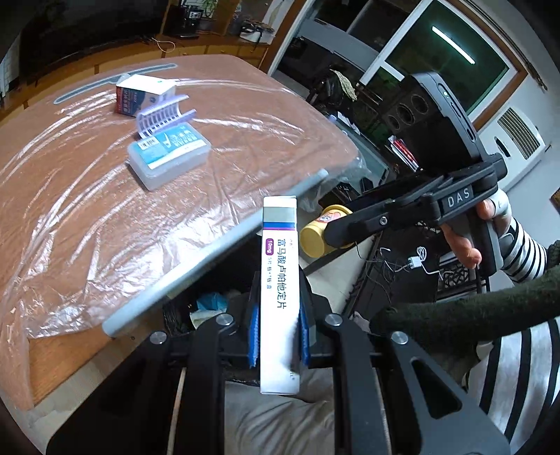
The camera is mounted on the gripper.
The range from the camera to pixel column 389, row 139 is 1512 mm.
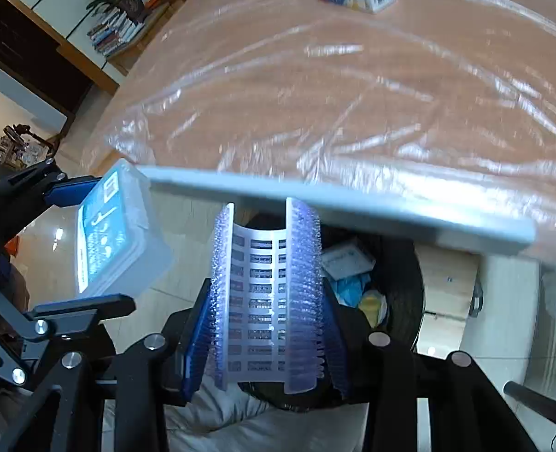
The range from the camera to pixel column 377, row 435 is 44 mm.
